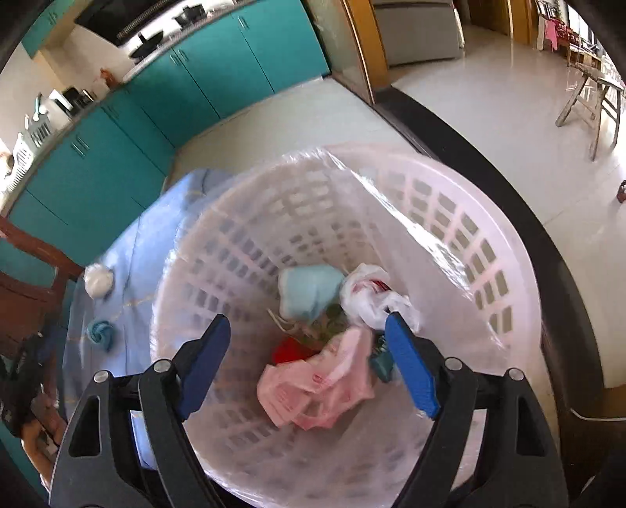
In camera coordinates, the lined white basket at (489,250) has a depth of 124 mm.
The distance from the camera to point (162,298) comes out to 180 mm.
The scene depth at point (142,242) is 333 mm.
Of point (315,173) and point (168,363), the more remote from the camera is point (315,173).
The estimated depth of point (216,417) from the camera is 160 mm.
The estimated depth of point (239,415) from the camera is 180 mm.
